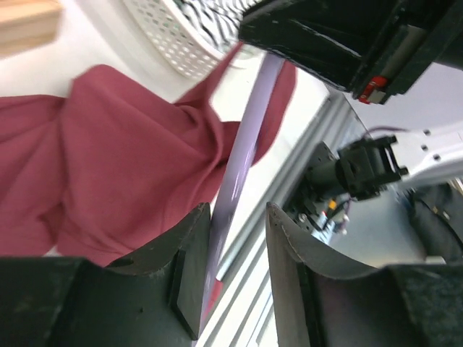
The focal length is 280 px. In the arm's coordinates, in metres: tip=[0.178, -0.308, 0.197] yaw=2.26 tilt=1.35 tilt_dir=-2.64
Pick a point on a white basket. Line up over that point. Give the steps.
White basket: pixel (160, 18)
Going straight down, the gripper lands at: (232, 211)
Error right in the image: about -0.022 m
Error up in the image: about 0.251 m
Image right, in the arm's axes = (cos(yaw), sin(yaw)) = (cos(2.26), sin(2.26)) = (-0.636, 0.772)
Image up, in the arm's axes = (-sin(yaw), cos(yaw)) = (-0.772, -0.636)
Move = error right * image right + error up * image up = -0.022 * (-0.636, 0.772) + 0.251 * (-0.772, -0.636) = (-0.180, -0.177) m
New position = tip + move = (0.178, -0.308) + (-0.180, -0.177) = (-0.002, -0.485) m
Length of the move = sqrt((-0.180)^2 + (-0.177)^2) = 0.252 m
Lined up to begin with (within 0.02 m)? 0.252 >= 0.02, so no
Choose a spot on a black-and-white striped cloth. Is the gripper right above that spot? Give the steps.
Black-and-white striped cloth: pixel (215, 18)
Going straight down, the gripper lands at: (232, 211)
Error right in the image: about 0.063 m, ignoring height (the point only appears left of the landing spot because of the viewpoint)
Error up in the image: about 0.336 m
Image right, in the arm's axes = (cos(yaw), sin(yaw)) = (cos(2.26), sin(2.26)) = (-0.636, 0.772)
Image up, in the arm's axes = (-sin(yaw), cos(yaw)) = (-0.772, -0.636)
Move = error right * image right + error up * image up = 0.063 * (-0.636, 0.772) + 0.336 * (-0.772, -0.636) = (-0.299, -0.165) m
New position = tip + move = (0.178, -0.308) + (-0.299, -0.165) = (-0.121, -0.473) m
Length of the move = sqrt((-0.299)^2 + (-0.165)^2) = 0.342 m
Lined up (within 0.02 m)? 0.342 >= 0.02, so no
